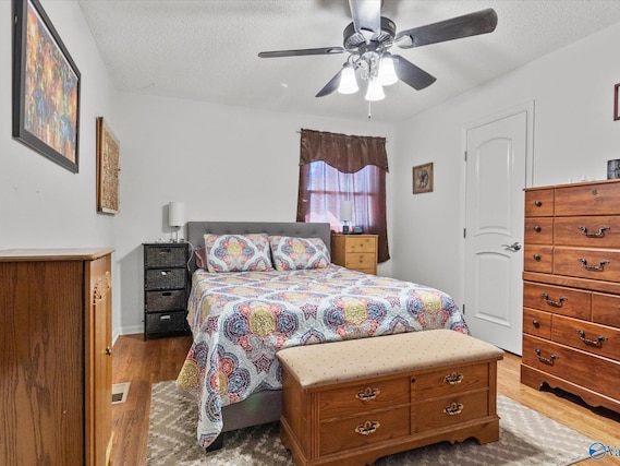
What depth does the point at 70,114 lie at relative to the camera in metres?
2.03

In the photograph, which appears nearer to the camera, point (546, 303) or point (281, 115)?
point (546, 303)

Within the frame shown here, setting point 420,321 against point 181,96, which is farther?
point 181,96

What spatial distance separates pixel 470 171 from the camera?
3698mm

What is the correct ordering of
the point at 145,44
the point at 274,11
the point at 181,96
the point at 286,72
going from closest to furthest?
the point at 274,11 < the point at 145,44 < the point at 286,72 < the point at 181,96

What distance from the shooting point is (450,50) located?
9.29ft

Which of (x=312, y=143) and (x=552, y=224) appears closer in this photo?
(x=552, y=224)

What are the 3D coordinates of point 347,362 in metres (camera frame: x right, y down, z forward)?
(0.17, 0.60, 1.67)

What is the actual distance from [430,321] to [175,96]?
3357 millimetres

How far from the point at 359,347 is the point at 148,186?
2976mm

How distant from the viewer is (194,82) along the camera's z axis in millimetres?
3437

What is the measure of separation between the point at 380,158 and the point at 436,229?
4.02 feet

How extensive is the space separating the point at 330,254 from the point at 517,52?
8.86 ft

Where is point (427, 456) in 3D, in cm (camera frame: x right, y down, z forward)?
(57, 109, 177)

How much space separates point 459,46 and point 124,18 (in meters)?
2.39

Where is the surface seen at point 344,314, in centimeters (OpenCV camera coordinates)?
(20, 46, 206)

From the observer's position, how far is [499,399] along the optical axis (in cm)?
236

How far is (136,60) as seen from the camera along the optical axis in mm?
2981

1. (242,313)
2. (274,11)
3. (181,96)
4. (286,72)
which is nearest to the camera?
(242,313)

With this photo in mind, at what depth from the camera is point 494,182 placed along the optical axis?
3429 millimetres

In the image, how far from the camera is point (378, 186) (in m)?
4.76

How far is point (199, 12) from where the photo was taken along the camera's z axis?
2305 millimetres

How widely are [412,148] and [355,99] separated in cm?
107
